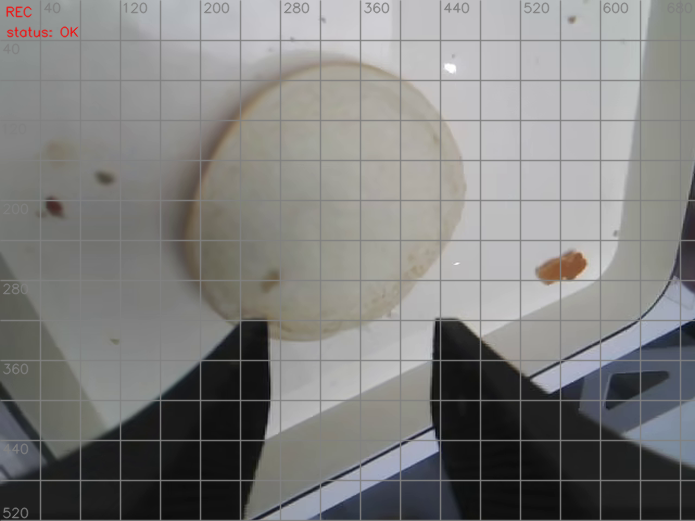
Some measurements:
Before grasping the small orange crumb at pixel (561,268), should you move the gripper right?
yes
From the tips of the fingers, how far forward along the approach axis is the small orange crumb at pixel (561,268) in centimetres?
about 11.8 centimeters
